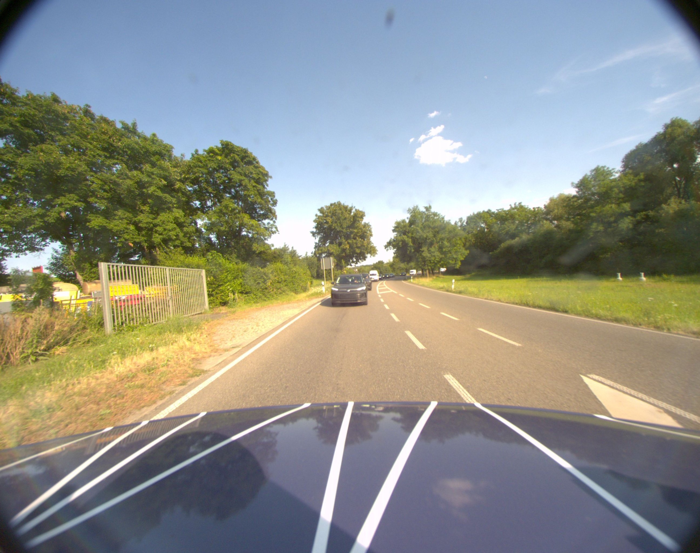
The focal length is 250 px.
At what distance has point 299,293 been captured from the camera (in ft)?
74.4

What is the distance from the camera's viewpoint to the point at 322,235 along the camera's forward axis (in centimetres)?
4686

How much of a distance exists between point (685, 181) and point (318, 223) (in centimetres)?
5167

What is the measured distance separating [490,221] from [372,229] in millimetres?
43660

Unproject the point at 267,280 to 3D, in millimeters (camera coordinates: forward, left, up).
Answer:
(18327, 6235, -118)

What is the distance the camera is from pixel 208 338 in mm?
7250

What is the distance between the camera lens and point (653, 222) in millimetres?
32579

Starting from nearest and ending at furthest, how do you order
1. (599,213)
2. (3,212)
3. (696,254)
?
1. (3,212)
2. (696,254)
3. (599,213)

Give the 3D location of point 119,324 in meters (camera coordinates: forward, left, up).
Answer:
(8.63, 8.14, -1.60)

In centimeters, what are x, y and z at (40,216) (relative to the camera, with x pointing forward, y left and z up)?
(1720, 2173, 439)

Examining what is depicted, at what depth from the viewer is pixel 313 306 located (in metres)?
13.8

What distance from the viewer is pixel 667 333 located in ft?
19.8

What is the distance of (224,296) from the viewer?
1556 cm

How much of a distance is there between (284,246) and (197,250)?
10.3m

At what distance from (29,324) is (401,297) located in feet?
51.6

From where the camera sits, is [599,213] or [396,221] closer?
[599,213]

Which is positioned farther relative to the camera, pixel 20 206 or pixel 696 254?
pixel 696 254

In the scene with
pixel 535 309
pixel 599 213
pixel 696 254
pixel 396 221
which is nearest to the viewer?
pixel 535 309

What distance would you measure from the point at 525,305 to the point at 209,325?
13.6m

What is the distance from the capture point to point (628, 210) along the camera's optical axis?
1284 inches

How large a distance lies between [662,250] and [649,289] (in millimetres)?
16921

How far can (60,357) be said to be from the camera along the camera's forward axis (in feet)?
19.6

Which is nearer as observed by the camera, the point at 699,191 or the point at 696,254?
the point at 696,254
